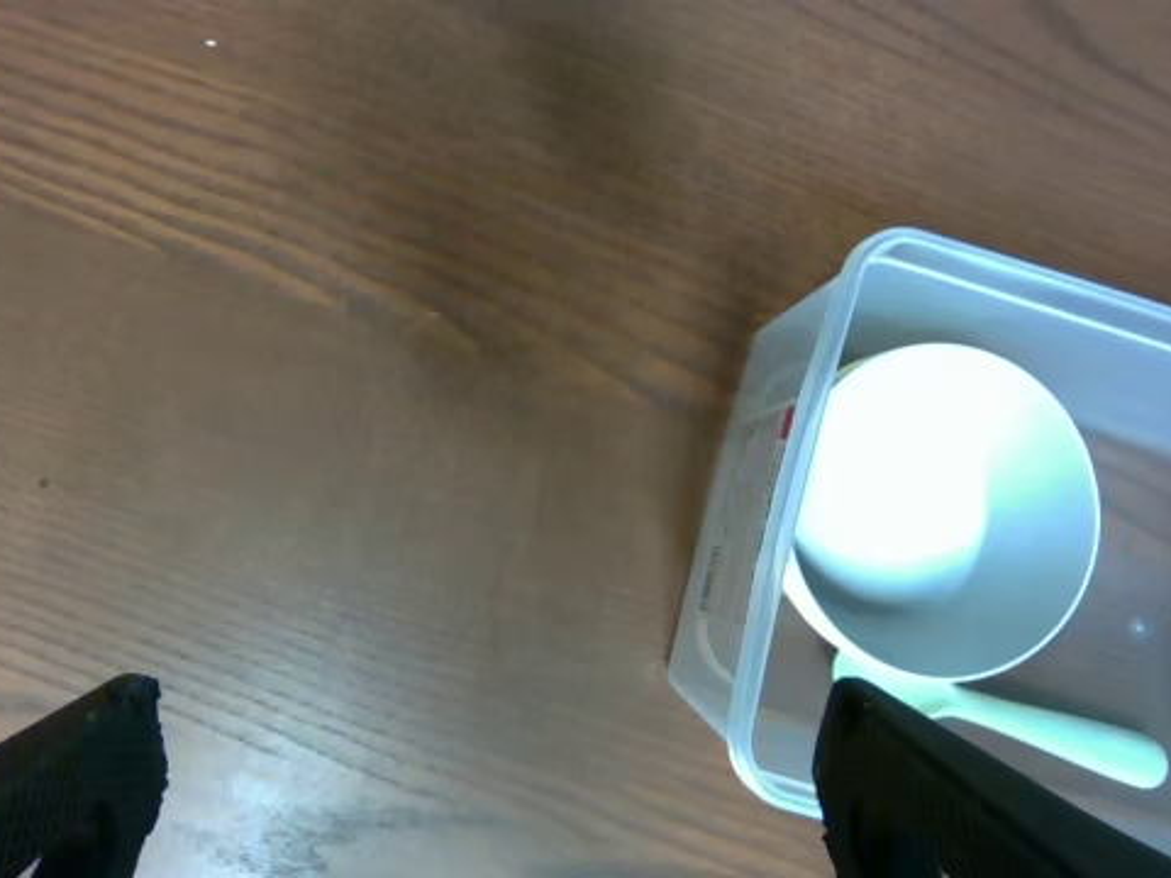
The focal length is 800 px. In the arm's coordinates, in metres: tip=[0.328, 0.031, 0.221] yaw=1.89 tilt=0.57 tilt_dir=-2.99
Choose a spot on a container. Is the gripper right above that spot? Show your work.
Container: pixel (1142, 364)
Spot straight below the gripper: (415, 579)
Offset right in the image ~ 0.258 m
Offset up in the image ~ 0.082 m
Image right, in the arm's axes = (cos(yaw), sin(yaw)) = (cos(1.89), sin(1.89)) = (-0.314, 0.949)
Image up, in the arm's axes = (-sin(yaw), cos(yaw)) = (-0.949, -0.314)
Move = offset right * image right + offset up * image up = 0.258 * (-0.314, 0.949) + 0.082 * (-0.949, -0.314) = (-0.159, 0.219) m
Target = tip + move = (0.328, 0.031) + (-0.159, 0.219) = (0.169, 0.250) m
Length of the move = sqrt((-0.159)**2 + 0.219**2) = 0.271 m
Lined up (within 0.02 m)? 0.271 >= 0.02, so no
